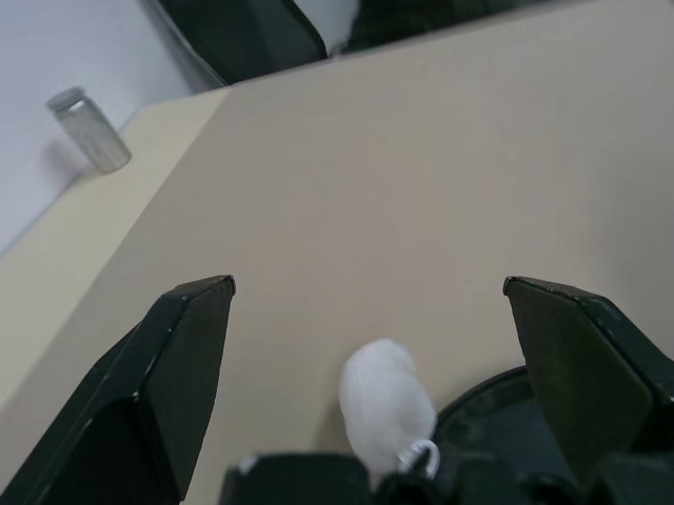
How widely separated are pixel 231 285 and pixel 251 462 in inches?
2.25

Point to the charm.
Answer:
(383,405)

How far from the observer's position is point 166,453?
0.208ft

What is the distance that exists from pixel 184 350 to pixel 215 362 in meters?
0.02

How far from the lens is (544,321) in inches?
3.35

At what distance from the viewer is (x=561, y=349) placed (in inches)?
3.08

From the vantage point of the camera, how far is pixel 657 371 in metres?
0.06

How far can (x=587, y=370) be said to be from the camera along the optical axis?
7.0cm

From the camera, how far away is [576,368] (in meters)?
0.07

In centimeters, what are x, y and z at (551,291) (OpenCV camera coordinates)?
(4.3, 0.8, 8.4)

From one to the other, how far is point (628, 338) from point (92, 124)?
2.357 feet

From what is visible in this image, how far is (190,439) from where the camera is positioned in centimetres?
7.1

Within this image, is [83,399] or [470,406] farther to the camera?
[470,406]

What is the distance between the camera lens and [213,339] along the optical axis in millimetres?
87

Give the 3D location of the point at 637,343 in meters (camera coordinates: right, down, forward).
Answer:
(0.048, 0.014, 0.065)
